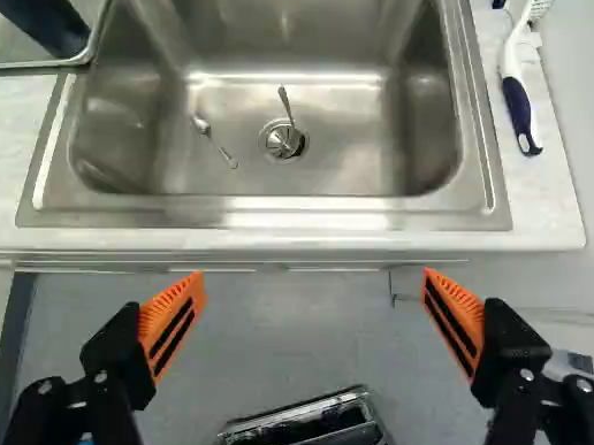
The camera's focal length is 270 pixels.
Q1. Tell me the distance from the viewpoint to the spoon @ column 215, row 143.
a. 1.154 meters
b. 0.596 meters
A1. b. 0.596 meters

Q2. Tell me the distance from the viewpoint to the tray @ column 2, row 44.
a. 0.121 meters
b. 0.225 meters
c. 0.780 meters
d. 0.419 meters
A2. d. 0.419 meters

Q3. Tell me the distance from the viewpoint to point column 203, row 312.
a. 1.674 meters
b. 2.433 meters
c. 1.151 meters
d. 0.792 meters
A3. c. 1.151 meters

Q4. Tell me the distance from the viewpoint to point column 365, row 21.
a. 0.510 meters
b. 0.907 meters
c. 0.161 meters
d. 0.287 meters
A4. a. 0.510 meters

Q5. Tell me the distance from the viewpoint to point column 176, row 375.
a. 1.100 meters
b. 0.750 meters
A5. a. 1.100 meters

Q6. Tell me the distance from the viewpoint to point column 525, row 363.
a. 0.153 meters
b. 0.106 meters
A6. b. 0.106 meters

